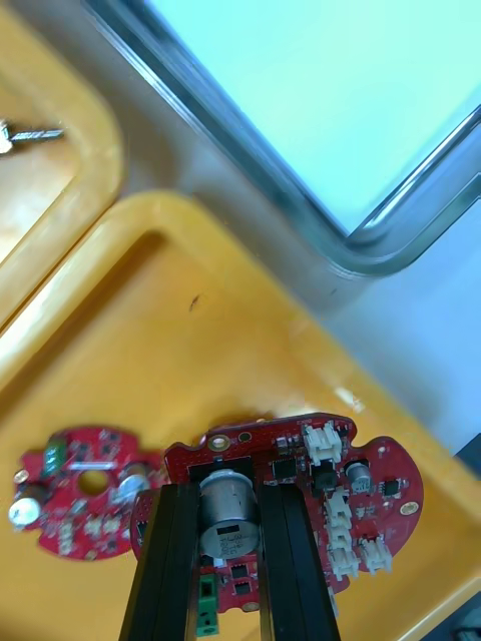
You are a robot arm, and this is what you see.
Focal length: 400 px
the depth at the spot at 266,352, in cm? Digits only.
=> 24.4
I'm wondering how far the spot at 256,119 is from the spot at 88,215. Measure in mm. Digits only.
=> 108
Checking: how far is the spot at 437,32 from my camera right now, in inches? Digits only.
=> 8.0
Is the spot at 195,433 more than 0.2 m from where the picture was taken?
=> yes
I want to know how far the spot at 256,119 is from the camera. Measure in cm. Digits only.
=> 20.4
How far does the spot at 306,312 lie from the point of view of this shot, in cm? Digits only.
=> 16.9
